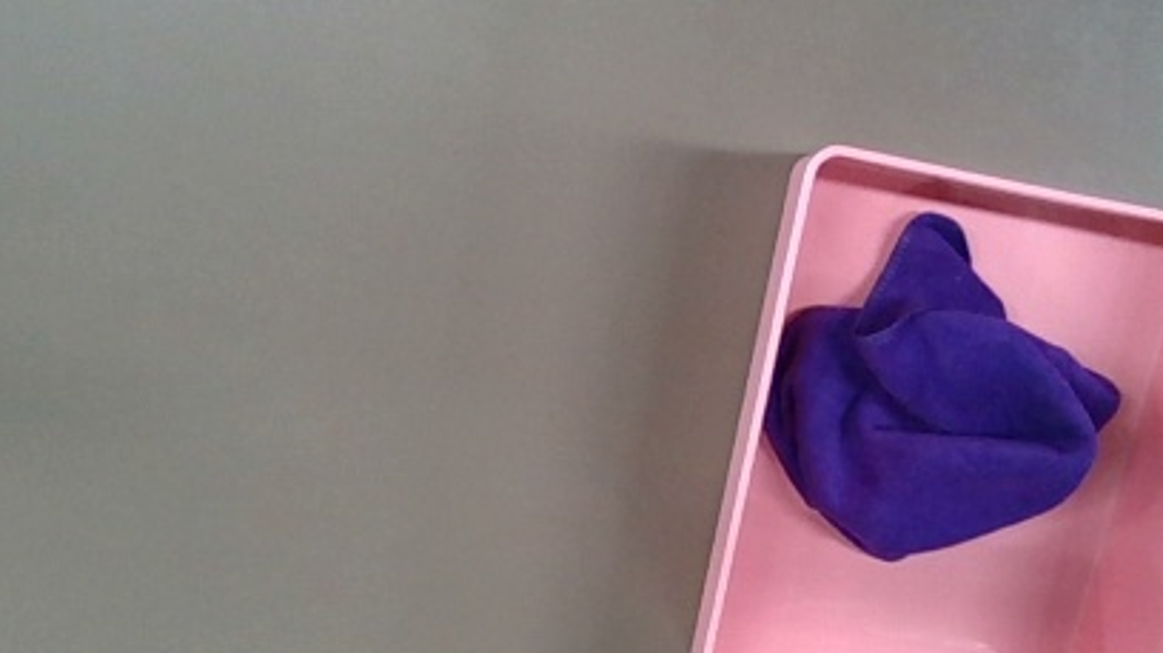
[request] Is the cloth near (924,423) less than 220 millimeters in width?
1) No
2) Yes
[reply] 2) Yes
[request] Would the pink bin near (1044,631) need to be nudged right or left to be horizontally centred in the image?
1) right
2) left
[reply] 2) left
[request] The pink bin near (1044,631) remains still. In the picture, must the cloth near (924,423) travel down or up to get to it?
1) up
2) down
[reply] 2) down
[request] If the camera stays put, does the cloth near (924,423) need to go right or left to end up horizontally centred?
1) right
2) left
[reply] 2) left
